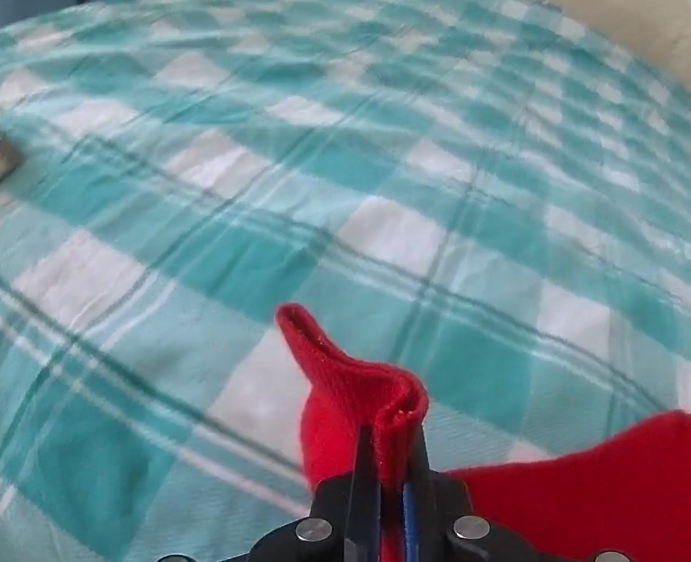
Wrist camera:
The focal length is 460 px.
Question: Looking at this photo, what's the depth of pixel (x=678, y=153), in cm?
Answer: 97.6 cm

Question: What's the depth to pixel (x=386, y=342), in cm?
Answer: 29.9 cm

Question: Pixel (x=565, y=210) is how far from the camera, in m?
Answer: 0.511 m

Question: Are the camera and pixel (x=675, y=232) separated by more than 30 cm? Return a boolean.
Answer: true

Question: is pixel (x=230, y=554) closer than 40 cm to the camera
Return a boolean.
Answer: true

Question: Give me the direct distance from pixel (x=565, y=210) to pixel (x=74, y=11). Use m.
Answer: 0.929 m

